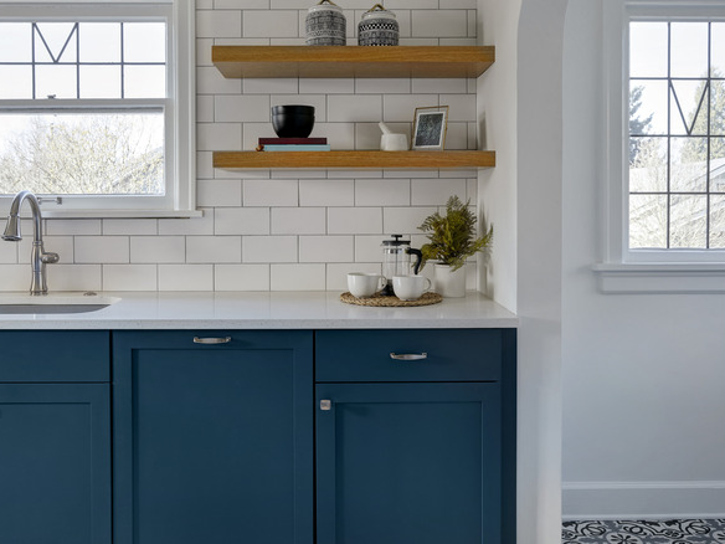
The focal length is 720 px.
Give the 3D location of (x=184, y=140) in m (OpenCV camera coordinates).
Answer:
(-0.71, -0.52, 2.85)

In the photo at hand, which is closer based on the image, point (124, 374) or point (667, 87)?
point (124, 374)

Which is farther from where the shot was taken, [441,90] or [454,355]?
[441,90]

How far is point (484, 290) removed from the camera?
2.79 metres

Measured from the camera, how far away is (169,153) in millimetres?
2887

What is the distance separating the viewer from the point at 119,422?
2200 mm

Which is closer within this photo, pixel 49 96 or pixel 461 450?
pixel 461 450

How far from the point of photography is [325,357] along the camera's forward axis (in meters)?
2.21

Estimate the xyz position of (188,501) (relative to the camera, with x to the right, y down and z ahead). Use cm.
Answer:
(-55, 72, 223)

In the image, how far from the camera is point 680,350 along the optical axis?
3.11 metres

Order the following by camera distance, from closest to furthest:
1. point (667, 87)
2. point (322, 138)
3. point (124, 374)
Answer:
point (124, 374) → point (322, 138) → point (667, 87)

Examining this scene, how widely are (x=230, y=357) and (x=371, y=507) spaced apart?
2.12 ft

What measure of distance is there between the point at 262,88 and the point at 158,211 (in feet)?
2.11

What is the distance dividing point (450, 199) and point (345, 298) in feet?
2.11

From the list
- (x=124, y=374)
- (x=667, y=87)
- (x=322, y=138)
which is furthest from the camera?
(x=667, y=87)

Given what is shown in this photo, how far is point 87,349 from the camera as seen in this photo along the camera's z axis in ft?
7.17

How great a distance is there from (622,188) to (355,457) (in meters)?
1.66

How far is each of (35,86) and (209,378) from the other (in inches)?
60.5

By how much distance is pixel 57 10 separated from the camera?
2.87 m

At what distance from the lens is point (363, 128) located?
2.89m

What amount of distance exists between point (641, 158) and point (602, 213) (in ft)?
1.05

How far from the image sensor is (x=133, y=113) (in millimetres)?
2899

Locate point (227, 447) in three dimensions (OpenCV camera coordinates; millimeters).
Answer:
(-420, 547, 2226)
